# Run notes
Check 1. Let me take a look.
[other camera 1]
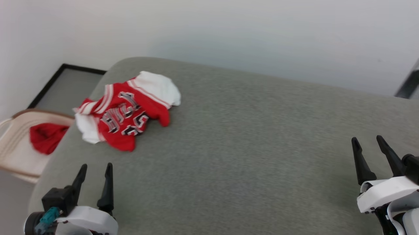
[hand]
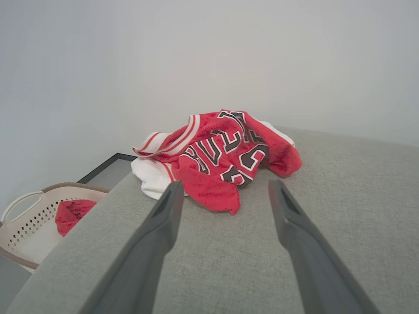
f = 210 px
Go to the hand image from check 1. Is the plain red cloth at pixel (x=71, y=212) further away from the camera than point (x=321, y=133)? Yep
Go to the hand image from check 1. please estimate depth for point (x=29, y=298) It's 221 mm away.
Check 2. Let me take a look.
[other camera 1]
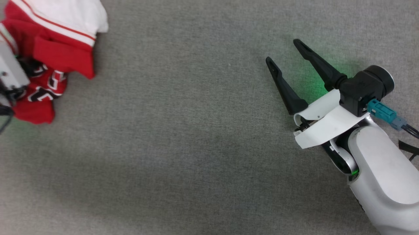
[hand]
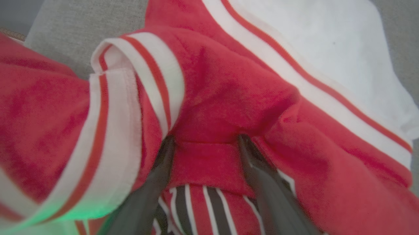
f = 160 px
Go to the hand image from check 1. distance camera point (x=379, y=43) Point (x=379, y=43) sits about 473 mm away.
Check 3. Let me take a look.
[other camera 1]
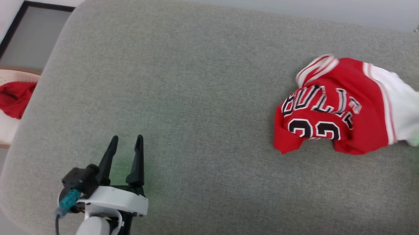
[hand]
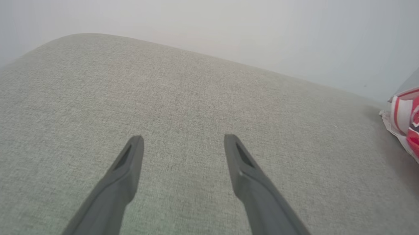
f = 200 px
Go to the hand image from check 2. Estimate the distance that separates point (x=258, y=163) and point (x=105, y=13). About 158 mm.
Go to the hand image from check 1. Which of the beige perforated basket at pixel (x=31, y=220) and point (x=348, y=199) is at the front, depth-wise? Pretty sure it's point (x=348, y=199).
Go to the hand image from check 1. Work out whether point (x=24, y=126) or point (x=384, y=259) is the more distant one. That's point (x=24, y=126).
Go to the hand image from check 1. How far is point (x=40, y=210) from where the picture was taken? About 647 mm.
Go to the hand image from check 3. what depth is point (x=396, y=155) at Estimated at 257 mm.
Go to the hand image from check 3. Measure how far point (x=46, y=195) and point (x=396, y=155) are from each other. About 356 mm apart.
